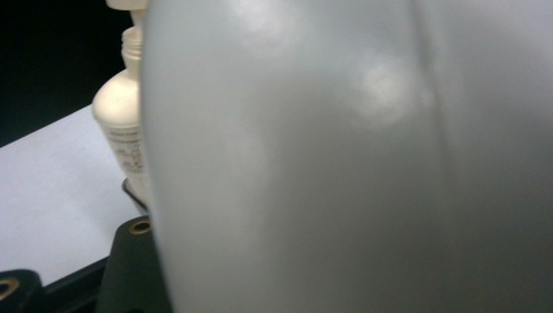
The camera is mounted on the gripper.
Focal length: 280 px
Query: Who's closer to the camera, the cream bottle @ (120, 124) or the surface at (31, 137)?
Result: cream bottle @ (120, 124)
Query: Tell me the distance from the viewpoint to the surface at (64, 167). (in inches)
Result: 14.9
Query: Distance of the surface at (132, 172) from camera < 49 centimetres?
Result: Yes.
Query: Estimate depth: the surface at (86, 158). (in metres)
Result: 0.392
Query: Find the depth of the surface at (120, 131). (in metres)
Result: 0.194
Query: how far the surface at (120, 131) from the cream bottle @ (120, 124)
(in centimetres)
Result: 0.5
